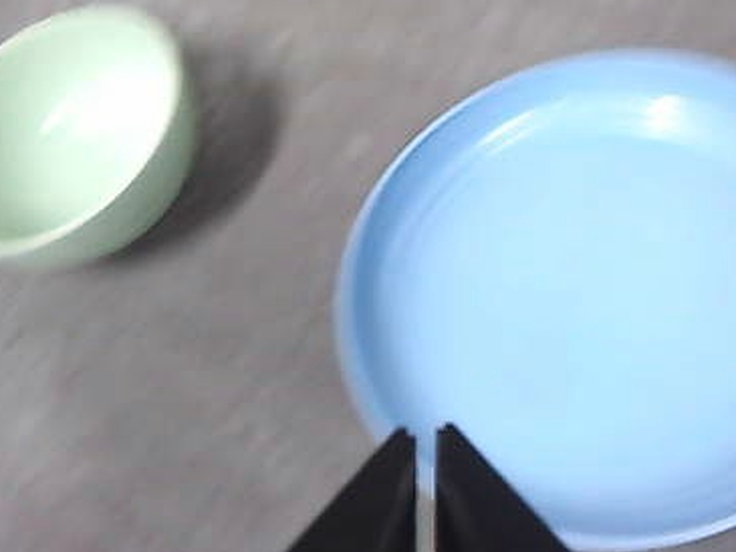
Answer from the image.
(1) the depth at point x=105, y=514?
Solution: 38.3 centimeters.
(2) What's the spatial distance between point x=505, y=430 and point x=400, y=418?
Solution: 3.9 centimeters.
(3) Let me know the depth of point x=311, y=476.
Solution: 35.8 centimeters.
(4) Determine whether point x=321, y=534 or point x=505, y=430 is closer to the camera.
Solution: Point x=321, y=534.
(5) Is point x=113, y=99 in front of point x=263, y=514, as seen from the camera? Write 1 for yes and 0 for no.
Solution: 0
